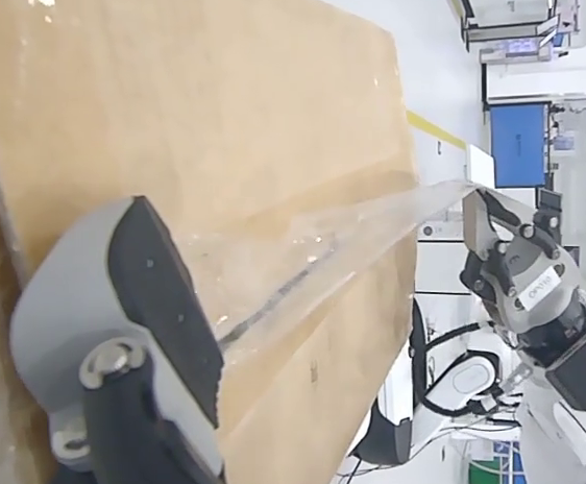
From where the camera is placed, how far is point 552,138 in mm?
6732

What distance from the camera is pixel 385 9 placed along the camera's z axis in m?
2.688

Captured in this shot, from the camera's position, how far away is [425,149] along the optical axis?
11.579 ft

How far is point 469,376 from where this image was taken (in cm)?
194.3

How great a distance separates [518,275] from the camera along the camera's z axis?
1.096 ft

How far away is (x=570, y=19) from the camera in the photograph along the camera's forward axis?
18.668ft

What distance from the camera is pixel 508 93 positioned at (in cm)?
612.9
